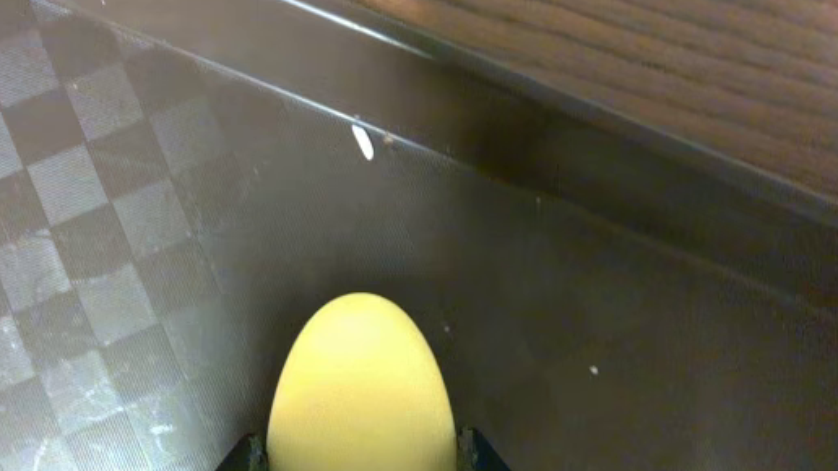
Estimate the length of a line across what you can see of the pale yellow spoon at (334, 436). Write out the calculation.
True size: about 3.1 cm
Opposite edges: (268, 436), (453, 436)
Size in pixels = 453 - 268 = 185 px
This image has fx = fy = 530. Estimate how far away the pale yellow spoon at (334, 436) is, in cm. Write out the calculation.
Depth = focal length * true size / size in pixels = 530 * 3.1 / 185 = 8.9 cm
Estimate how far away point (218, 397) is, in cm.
10.1
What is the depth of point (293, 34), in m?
0.101
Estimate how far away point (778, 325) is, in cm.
10.5
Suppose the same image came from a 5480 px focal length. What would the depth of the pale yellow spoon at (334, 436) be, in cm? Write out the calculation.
Depth = focal length * true size / size in pixels = 5480 * 3.1 / 185 = 91.8 cm
